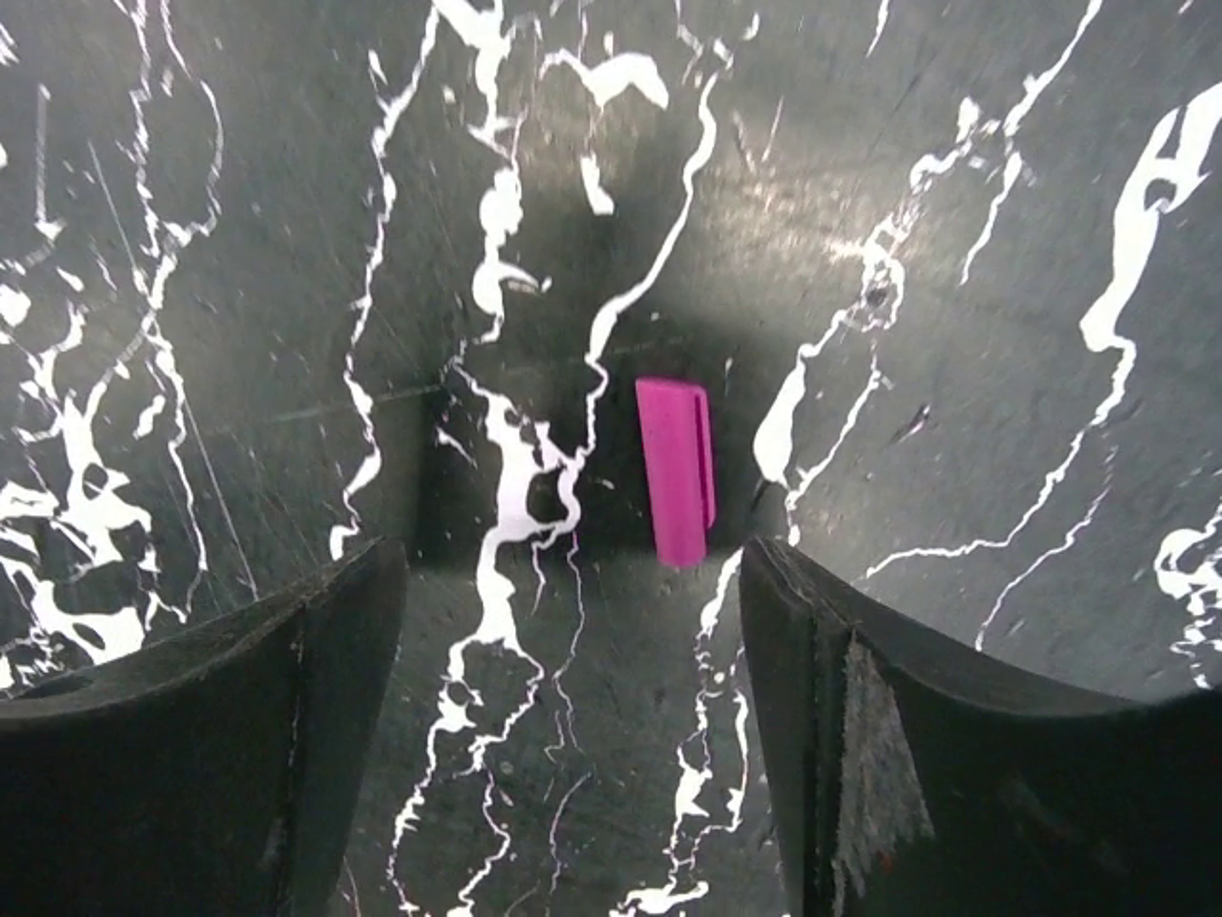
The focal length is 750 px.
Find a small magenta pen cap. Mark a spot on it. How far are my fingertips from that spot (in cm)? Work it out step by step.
Where the fingertips would meet: pixel (571, 550), depth ≈ 14.9 cm
Small magenta pen cap: pixel (673, 405), depth ≈ 15.5 cm
Forward = object depth − fingertip depth = 15.5 − 14.9 = 0.6 cm
Right of the fingertips ≈ 2.1 cm
Down from the fingertips ≈ -2.9 cm
Total distance = √(forward² + right² + down²) = √(0.6² + 2.1² + (-2.9)²) = 3.6 cm
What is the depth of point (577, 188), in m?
0.151
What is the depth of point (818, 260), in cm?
15.4
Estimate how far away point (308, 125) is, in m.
0.148
